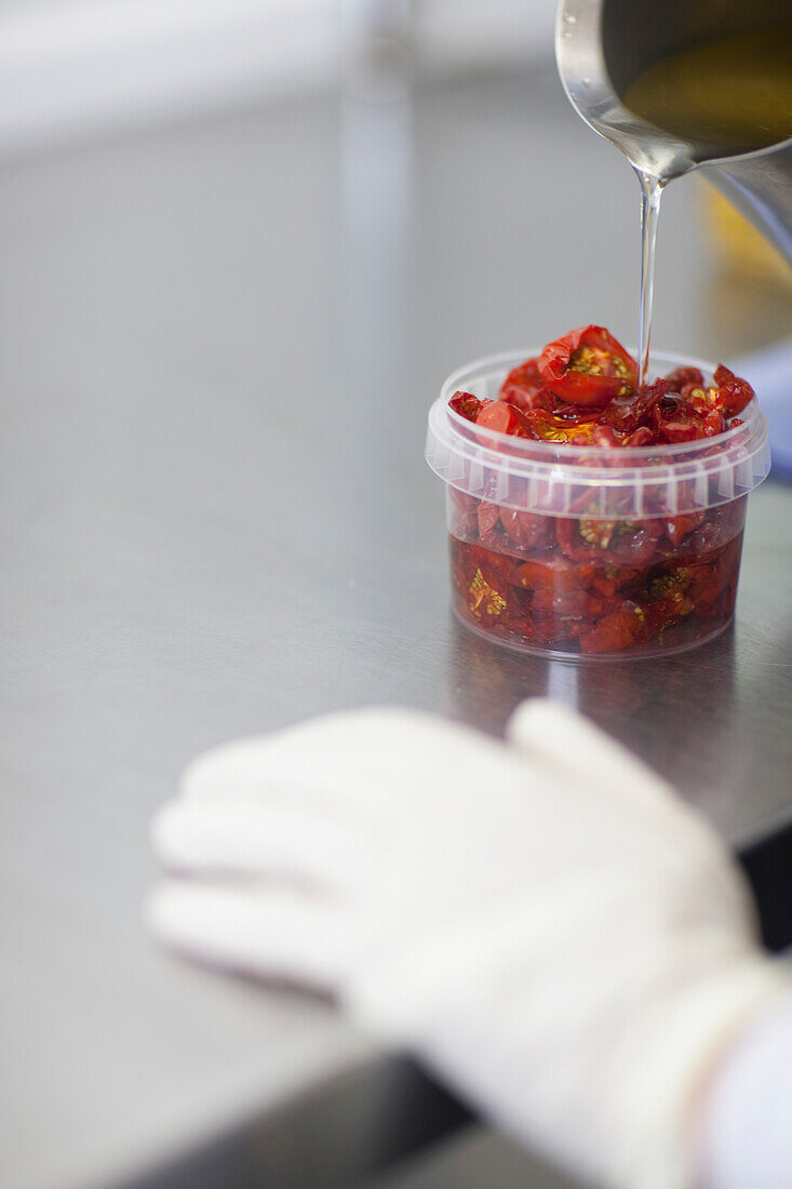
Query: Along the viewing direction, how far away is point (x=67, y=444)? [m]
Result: It's about 0.83 meters away.
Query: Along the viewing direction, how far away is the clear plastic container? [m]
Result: It's about 0.66 meters away.
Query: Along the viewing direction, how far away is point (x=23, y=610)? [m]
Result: It's about 0.71 meters away.
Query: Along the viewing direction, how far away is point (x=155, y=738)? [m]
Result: It's about 0.64 meters away.
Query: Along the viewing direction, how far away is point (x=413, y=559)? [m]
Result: It's about 0.75 meters away.
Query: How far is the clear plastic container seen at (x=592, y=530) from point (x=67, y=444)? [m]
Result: roughly 0.26 meters
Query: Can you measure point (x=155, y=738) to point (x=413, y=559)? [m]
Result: 0.15 meters or so.
